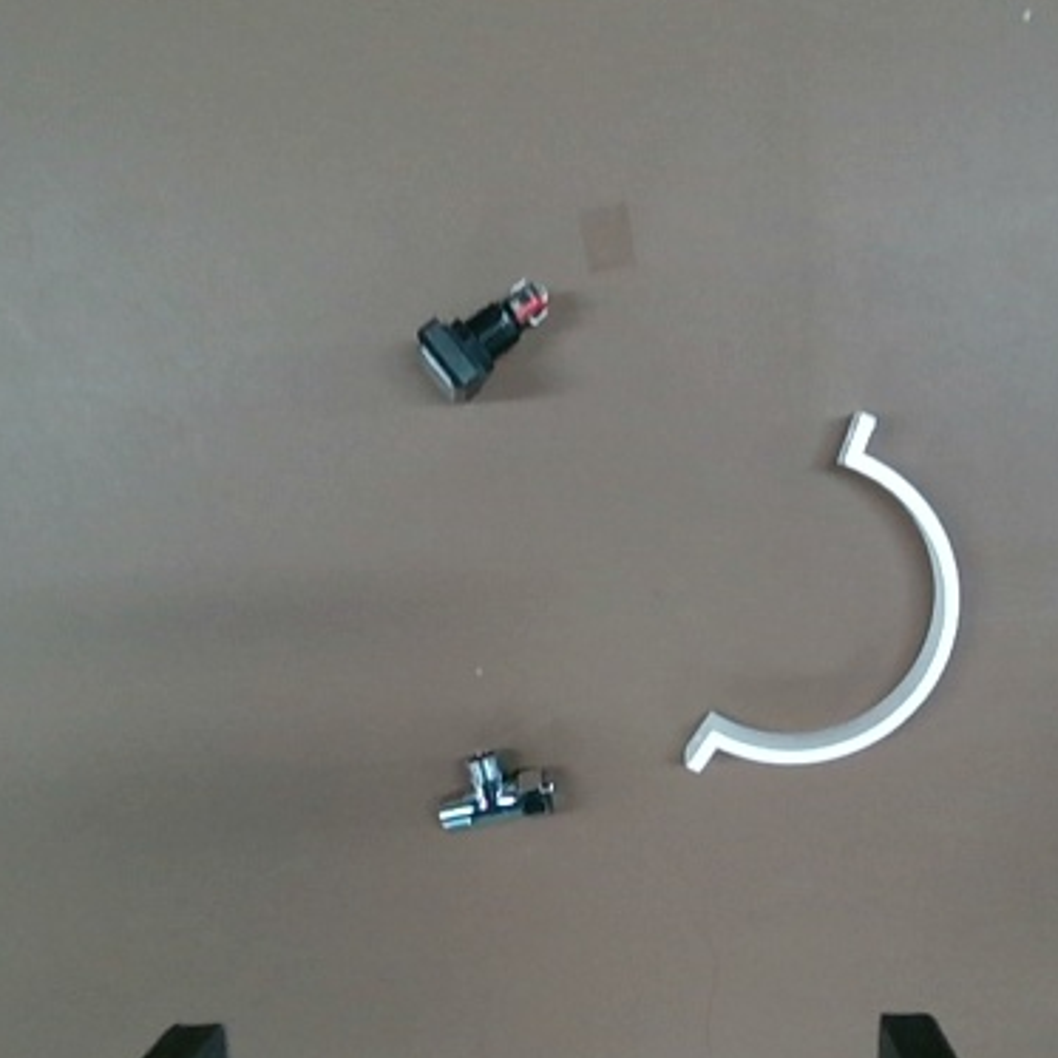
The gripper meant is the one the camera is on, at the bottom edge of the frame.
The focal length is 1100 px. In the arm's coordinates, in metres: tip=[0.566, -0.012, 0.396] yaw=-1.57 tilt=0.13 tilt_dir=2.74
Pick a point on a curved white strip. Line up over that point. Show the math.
Curved white strip: pixel (719, 736)
Spot straight below the gripper: (649, 589)
Error right in the picture ≈ 0.035 m
Error up in the picture ≈ -0.073 m
Picture right, in the arm's axes = (cos(yaw), sin(yaw)) = (cos(-1.57), sin(-1.57)) = (0.001, -1.000)
Picture up, in the arm's axes = (-sin(yaw), cos(yaw)) = (1.000, 0.001)
Move = error right × picture right + error up × picture up = 0.035 × (0.001, -1.000) + (-0.073) × (1.000, 0.001) = (-0.073, -0.035) m
New position = tip + move = (0.566, -0.012) + (-0.073, -0.035) = (0.493, -0.047) m
Length of the move = √((-0.073)² + (-0.035)²) = 0.081 m
Lined up already (within 0.02 m)? 0.081 ≥ 0.02, so no
